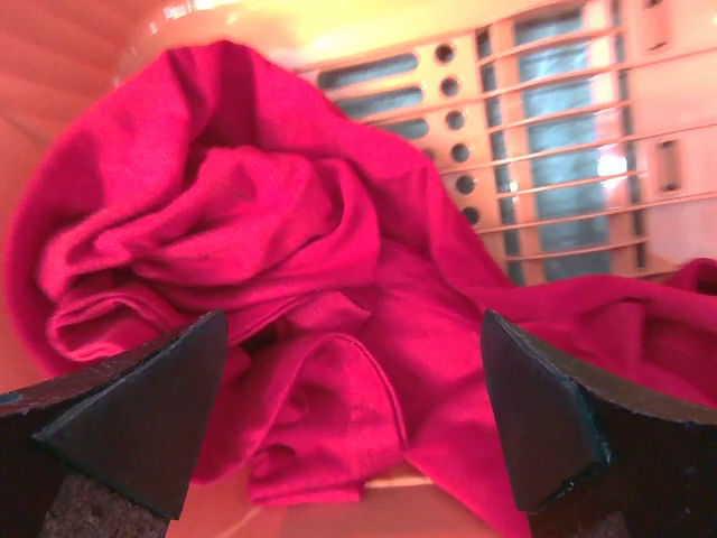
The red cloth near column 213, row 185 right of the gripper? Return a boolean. false
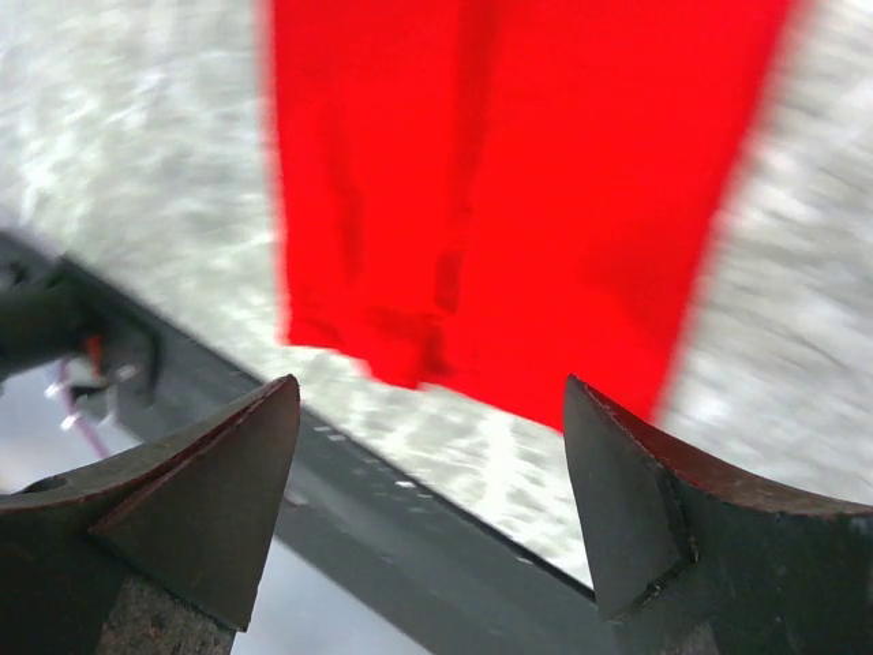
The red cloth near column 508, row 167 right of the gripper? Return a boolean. true
